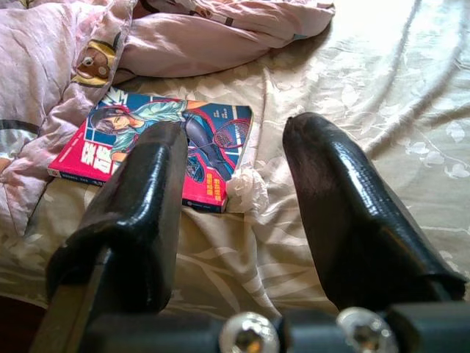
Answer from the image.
Scanning the photo bottom row first and moving up, which gets encountered later, the white tissue or the book? Answer: the book
If paint floods the photo upward from the bottom, does the white tissue stay clear of it longer than the book? Answer: no
